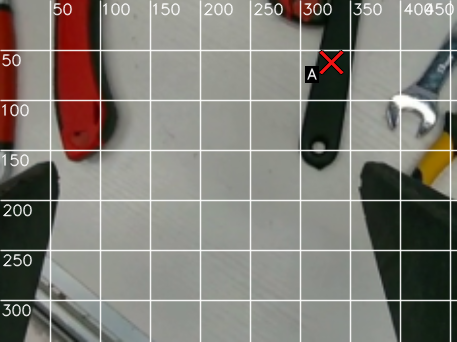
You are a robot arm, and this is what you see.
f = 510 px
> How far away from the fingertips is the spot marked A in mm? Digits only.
191
